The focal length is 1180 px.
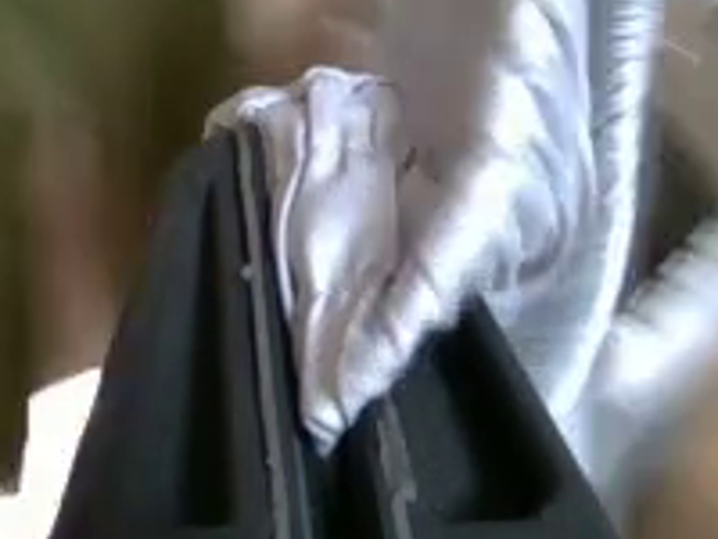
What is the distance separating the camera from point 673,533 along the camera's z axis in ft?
3.575

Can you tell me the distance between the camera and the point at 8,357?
1.890ft

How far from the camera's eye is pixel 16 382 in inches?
23.29

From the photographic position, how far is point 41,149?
18.73 inches

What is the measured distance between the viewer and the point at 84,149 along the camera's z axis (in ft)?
1.587

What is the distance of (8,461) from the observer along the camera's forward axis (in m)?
0.632

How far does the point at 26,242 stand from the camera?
52.4 centimetres

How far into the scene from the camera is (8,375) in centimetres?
58.4
